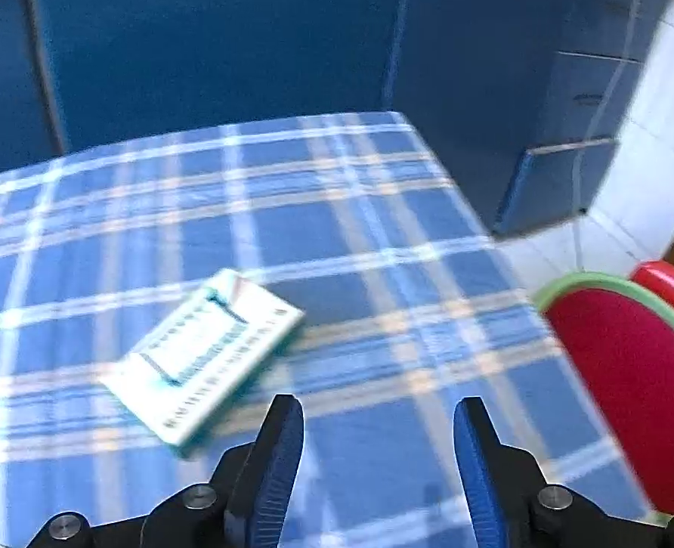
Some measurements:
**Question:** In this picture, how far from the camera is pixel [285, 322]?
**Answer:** Pixel [285, 322] lies at roughly 22.1 centimeters from the camera.

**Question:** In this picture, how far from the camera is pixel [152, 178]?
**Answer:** Pixel [152, 178] lies at roughly 32.7 centimeters from the camera.

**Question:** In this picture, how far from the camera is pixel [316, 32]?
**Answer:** Pixel [316, 32] lies at roughly 55.0 centimeters from the camera.

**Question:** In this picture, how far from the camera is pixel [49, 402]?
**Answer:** Pixel [49, 402] lies at roughly 19.9 centimeters from the camera.

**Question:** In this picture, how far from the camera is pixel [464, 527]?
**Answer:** Pixel [464, 527] lies at roughly 17.2 centimeters from the camera.

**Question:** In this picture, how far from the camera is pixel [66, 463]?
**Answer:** Pixel [66, 463] lies at roughly 17.9 centimeters from the camera.

